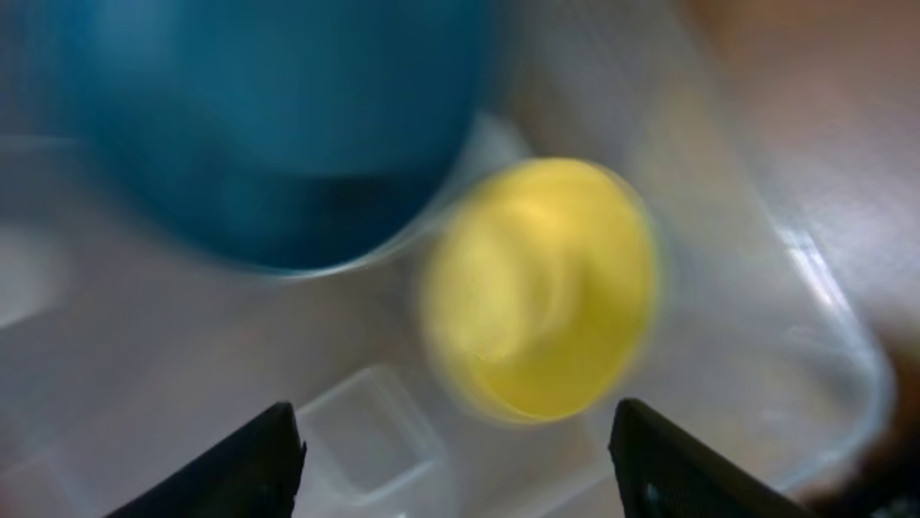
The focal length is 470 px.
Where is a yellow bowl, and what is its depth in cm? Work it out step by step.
Position in the image: (541, 275)
Opposite edges: (442, 239), (640, 338)
Size in pixels = sqrt((640 - 442)^2 + (338 - 239)^2) = 221 px
Actual size ≈ 12.2 cm
Distance from the camera = focal length * actual size / size in pixels = 470 * 12.2 / 221 = 25.9 cm
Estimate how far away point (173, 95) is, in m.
0.238
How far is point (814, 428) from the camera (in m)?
0.300
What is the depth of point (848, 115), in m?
0.276
